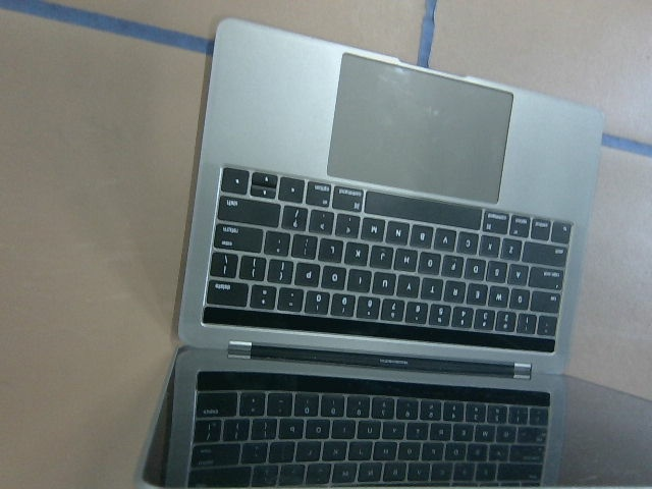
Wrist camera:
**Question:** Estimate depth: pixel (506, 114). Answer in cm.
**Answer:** 35.9 cm

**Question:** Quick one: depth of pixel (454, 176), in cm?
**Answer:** 35.1 cm

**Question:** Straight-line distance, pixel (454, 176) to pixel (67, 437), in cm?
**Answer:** 31.9 cm

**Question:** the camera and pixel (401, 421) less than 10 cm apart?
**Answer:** no

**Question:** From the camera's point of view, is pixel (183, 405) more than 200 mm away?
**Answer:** yes

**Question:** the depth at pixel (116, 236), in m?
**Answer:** 0.306 m

